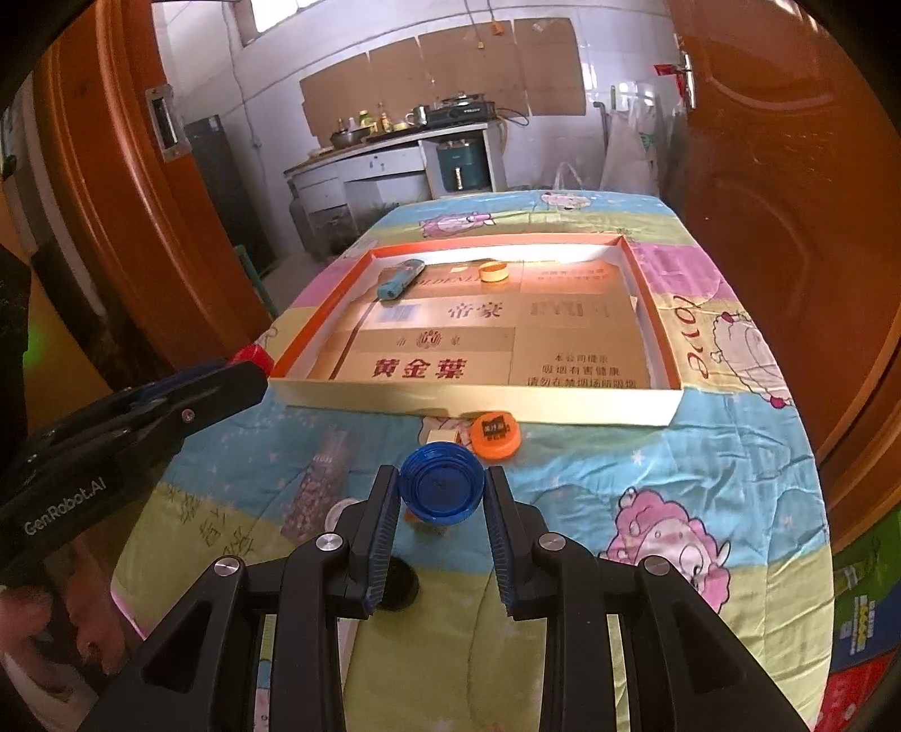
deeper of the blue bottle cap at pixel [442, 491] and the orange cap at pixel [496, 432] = orange cap
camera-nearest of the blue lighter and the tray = tray
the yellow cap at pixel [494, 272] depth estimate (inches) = 13
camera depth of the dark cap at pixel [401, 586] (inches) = 6
